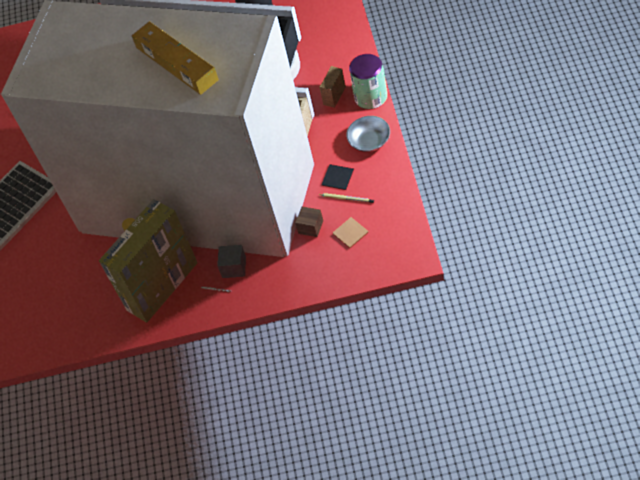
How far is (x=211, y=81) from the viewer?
84.67 inches

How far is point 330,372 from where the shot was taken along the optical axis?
3.166 metres

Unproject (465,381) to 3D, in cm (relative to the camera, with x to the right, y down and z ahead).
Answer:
(37.7, 36.7, 309.4)

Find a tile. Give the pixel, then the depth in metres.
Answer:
(350,232), 2.495 metres

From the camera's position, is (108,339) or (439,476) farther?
(439,476)

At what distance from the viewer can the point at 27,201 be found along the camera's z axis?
265.5 cm

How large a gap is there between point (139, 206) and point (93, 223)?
0.521 ft

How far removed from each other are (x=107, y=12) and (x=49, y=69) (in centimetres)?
16.5

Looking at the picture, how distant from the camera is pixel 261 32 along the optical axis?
87.14 inches

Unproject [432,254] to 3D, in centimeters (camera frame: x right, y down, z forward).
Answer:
(23.0, 3.0, 244.4)

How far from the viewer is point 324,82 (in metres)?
2.655

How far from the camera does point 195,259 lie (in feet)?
8.210

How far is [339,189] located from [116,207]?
475 mm

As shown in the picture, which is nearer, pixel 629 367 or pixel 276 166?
pixel 276 166

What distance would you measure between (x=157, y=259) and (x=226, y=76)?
427 mm

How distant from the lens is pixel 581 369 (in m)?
3.065

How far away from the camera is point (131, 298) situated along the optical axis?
2.381 metres

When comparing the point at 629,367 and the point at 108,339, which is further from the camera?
the point at 629,367
